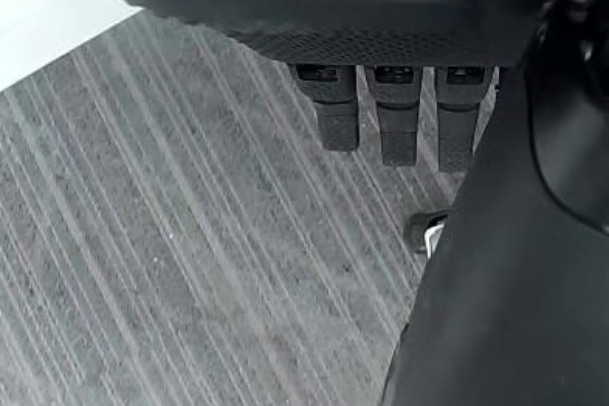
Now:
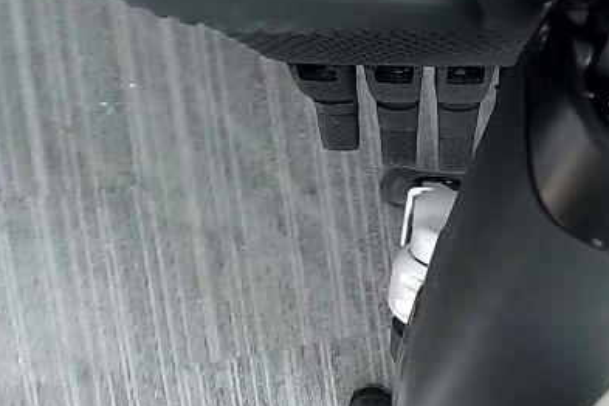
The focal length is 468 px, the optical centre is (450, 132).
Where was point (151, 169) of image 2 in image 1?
[209, 300]
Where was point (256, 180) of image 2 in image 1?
[296, 277]
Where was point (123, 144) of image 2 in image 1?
[180, 287]
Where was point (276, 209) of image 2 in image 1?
[323, 296]
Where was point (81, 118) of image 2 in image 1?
[141, 277]
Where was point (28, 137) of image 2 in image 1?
[108, 308]
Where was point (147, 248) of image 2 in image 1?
[230, 369]
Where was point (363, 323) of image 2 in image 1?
hidden
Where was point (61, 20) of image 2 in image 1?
[100, 204]
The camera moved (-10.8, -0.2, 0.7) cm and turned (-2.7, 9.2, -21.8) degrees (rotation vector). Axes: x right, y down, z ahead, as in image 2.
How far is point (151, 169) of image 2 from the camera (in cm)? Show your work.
Match in image 1: (209, 300)
Lens distortion: small
With the camera's turn undone = (209, 300) rotated by (2.7, -9.2, 21.8) degrees = (62, 167)
Shift in x = 62 - 151 = -89 px
Pixels from centre = 62 - 450 = -388 px
Depth = (focal length · move right - pixels from centre · move ahead) / shift = (468 · (-10.8) - (-388) · 0.7) / (-89) = (-5054.4 - (-271.6)) / (-89) = -4782.8 / (-89) = 53.7 cm
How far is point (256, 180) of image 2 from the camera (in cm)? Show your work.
Match in image 1: (296, 277)
Lens distortion: small
With the camera's turn undone = (296, 277) rotated by (2.7, -9.2, 21.8) degrees = (168, 178)
Shift in x = 168 - 256 = -88 px
Pixels from centre = 168 - 450 = -282 px
Depth = (focal length · move right - pixels from centre · move ahead) / shift = (468 · (-10.8) - (-282) · 0.7) / (-88) = (-5054.4 - (-197.4)) / (-88) = -4857 / (-88) = 55.2 cm
